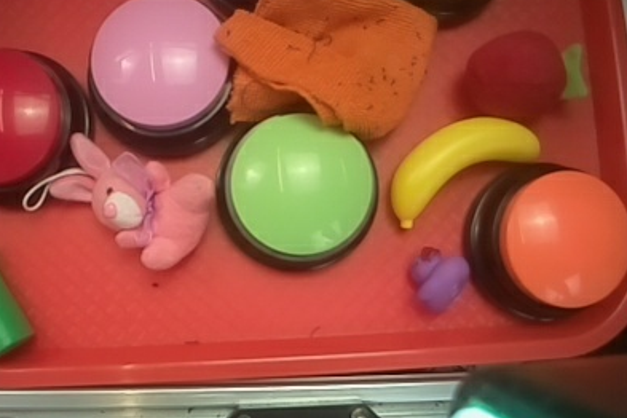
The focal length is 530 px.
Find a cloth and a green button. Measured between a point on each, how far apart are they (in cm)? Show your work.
Cloth: at (332, 45), depth ~ 27.9 cm
Green button: at (302, 187), depth ~ 26.4 cm
Offset in the image plane ~ 8.0 cm
Depth offset = 27.9 - 26.4 = 1.5 cm
Distance = sqrt(offset in the image plane**2 + depth offset**2) = sqrt(8.0**2 + 1.5**2) = 8.1 cm
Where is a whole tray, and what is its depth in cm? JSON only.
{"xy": [77, 335], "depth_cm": 28.6}
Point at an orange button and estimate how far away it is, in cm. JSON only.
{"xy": [563, 236], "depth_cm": 25.9}
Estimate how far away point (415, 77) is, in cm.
27.8
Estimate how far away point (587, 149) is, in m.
0.296
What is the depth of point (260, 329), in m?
0.287
